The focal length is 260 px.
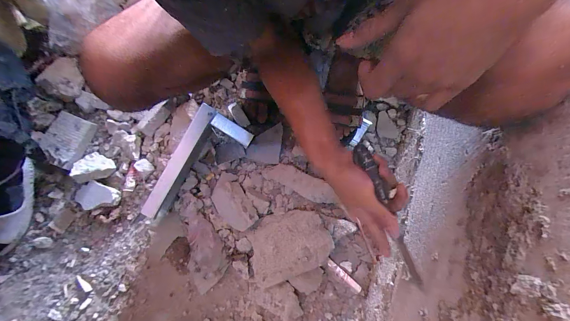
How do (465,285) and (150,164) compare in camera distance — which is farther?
(150,164)

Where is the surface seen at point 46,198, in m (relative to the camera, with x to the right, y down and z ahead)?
(-0.644, 0.103, 0.689)

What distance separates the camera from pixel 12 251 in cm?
64.8

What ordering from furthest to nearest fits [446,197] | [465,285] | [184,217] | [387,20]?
[184,217] > [446,197] > [465,285] > [387,20]

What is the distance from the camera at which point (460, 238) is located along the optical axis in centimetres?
34.4

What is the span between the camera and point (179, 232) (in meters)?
0.663

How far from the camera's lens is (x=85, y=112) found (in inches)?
27.55

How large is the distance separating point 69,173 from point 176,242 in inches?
11.95

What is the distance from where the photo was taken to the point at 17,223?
2.075 ft

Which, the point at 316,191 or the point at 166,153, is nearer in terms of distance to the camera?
the point at 316,191

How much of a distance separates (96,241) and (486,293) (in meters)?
0.819

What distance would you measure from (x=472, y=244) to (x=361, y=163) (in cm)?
16.8

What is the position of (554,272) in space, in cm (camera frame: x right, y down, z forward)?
(23.2, 9.6, 21.9)

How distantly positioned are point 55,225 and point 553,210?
97.5cm

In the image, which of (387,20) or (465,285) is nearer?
(387,20)

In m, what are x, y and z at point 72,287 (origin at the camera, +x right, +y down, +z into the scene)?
(-0.550, 0.328, 0.659)

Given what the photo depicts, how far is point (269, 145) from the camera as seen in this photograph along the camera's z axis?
661mm

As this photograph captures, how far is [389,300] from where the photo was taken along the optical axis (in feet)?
1.596

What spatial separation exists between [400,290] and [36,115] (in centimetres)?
94.7

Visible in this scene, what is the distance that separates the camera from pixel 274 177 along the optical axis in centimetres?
62.1

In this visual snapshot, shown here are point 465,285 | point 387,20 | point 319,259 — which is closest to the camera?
point 387,20

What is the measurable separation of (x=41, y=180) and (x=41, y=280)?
259 millimetres

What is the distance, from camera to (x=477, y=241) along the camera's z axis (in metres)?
0.310
